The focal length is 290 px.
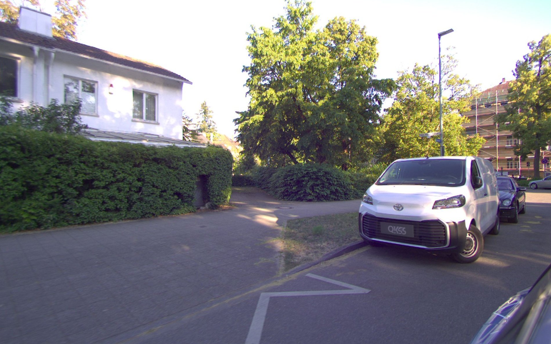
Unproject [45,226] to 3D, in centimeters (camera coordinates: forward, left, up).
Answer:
(718, 578, -133)

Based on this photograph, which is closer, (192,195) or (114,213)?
(114,213)

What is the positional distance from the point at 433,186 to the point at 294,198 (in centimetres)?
1081

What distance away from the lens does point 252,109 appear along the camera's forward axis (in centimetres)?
1987

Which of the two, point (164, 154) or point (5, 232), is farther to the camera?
point (164, 154)

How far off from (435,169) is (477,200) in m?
1.68

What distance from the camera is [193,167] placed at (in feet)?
33.6

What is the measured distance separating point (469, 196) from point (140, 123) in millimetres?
13978

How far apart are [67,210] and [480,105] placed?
67608 mm

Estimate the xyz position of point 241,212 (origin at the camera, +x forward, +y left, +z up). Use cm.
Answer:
(1027, 122, -139)

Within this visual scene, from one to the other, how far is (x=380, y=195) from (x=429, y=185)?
83 centimetres

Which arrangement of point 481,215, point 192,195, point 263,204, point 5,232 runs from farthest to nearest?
point 263,204
point 192,195
point 5,232
point 481,215

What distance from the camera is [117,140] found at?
9.61 meters

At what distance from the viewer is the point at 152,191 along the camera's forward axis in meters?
9.10

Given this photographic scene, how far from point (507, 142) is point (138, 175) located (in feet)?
212

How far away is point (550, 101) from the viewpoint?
1383 inches

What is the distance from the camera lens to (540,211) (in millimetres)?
11013

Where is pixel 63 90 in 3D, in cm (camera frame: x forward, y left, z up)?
(1209, 902, 333)

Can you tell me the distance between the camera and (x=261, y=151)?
18.9m

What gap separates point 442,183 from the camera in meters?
5.24

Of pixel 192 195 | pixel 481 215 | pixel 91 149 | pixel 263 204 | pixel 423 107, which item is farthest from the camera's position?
pixel 423 107

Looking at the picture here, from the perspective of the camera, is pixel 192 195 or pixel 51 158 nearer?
pixel 51 158

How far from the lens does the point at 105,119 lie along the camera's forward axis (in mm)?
13154
